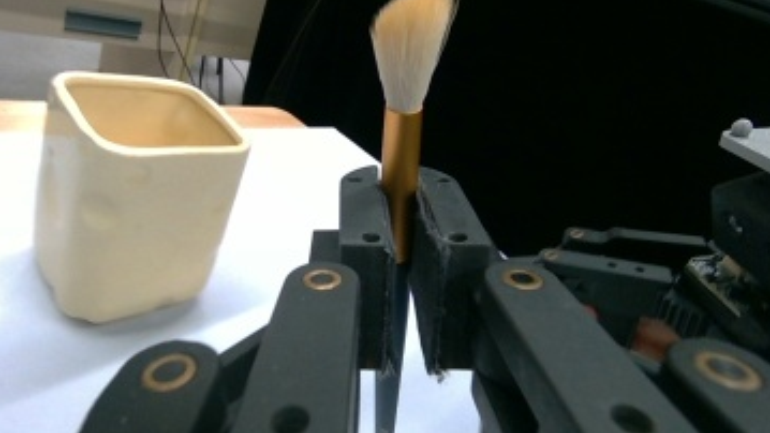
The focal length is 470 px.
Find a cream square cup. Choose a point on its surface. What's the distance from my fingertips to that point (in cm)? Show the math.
Where the fingertips would meet: pixel (387, 211), depth ≈ 11.4 cm
Cream square cup: pixel (112, 262), depth ≈ 21.8 cm
Forward = object depth - fingertip depth = 21.8 - 11.4 = 10.4 cm
Right of the fingertips ≈ -12.0 cm
Down from the fingertips ≈ 3.1 cm
Distance = sqrt(forward^2 + right^2 + down^2) = sqrt(10.4^2 + (-12.0)^2 + 3.1^2) = 16.2 cm
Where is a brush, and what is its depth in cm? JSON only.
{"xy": [421, 46], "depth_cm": 8.6}
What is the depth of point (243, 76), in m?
1.966
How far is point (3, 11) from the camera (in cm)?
119.1
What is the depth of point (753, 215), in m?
0.164
